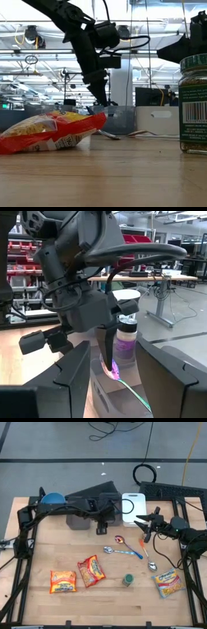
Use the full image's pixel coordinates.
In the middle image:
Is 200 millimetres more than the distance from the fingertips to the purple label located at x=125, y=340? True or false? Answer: false
